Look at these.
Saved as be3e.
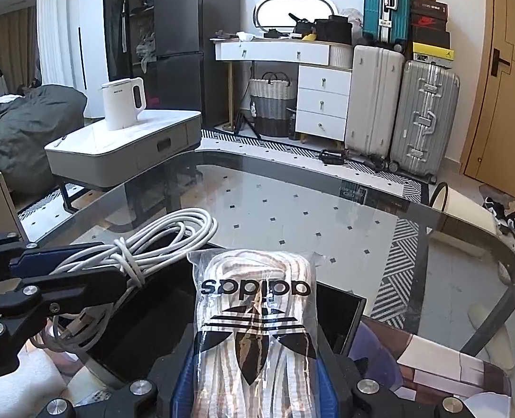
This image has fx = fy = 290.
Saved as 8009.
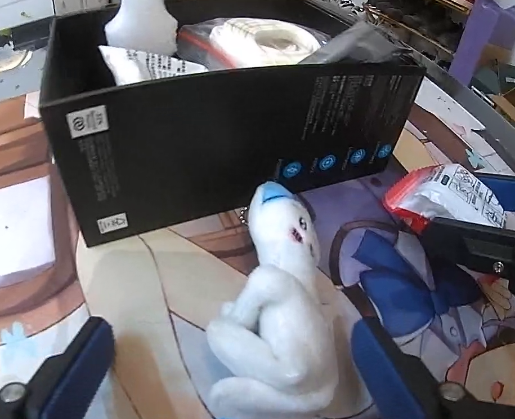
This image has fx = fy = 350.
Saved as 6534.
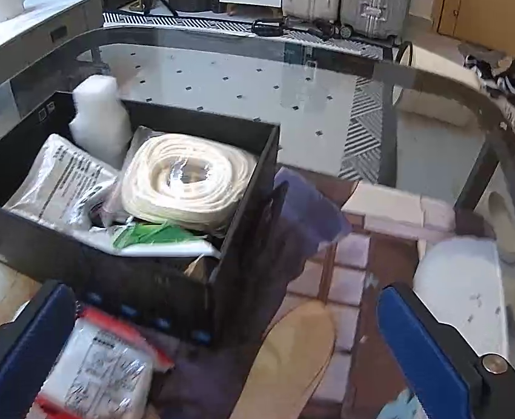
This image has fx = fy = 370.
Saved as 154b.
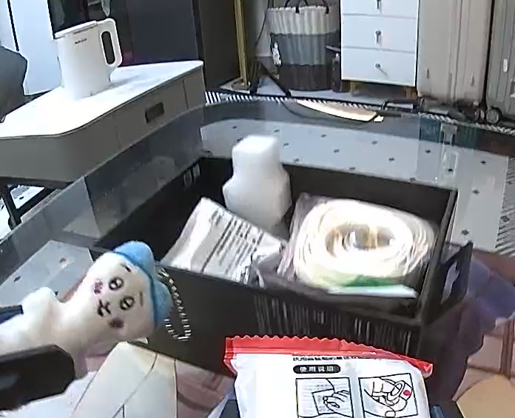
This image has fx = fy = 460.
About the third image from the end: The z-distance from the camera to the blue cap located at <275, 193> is fourteen centimetres.
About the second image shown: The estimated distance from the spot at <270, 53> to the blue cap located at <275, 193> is nine centimetres.
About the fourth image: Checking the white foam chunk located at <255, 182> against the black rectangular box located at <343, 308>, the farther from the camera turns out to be the white foam chunk.
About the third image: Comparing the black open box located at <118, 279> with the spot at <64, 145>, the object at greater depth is the spot at <64, 145>.
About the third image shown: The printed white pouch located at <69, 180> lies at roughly twenty-two centimetres from the camera.
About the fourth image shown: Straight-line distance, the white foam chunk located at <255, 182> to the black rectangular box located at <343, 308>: twelve centimetres.
